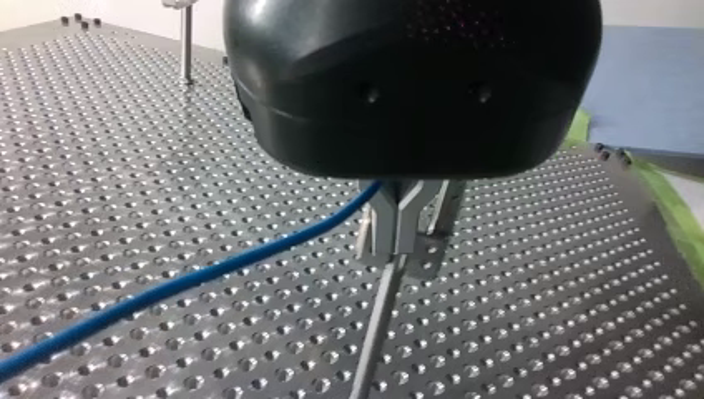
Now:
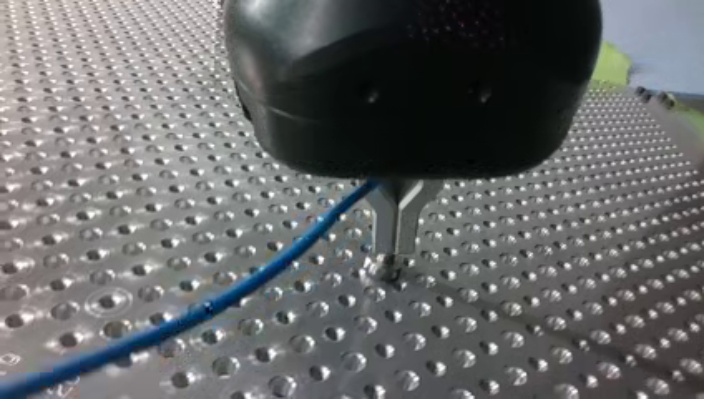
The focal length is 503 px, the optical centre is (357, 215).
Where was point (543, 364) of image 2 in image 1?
out of view
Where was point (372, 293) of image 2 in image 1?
out of view
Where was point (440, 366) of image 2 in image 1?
out of view
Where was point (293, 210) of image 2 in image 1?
[260, 364]
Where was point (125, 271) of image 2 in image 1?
out of view
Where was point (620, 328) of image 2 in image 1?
out of view
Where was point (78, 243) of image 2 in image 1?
out of view
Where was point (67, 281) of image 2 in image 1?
out of view
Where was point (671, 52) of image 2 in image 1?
[628, 104]
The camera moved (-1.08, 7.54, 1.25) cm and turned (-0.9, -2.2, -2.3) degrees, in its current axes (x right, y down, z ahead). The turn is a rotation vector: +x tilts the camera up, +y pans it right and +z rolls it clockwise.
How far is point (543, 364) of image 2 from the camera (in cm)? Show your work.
Match in image 1: out of view, so can't triangulate
Estimated depth ≈ 20.3 cm
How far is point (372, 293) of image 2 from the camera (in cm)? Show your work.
Match in image 1: out of view, so can't triangulate
Estimated depth ≈ 21.7 cm
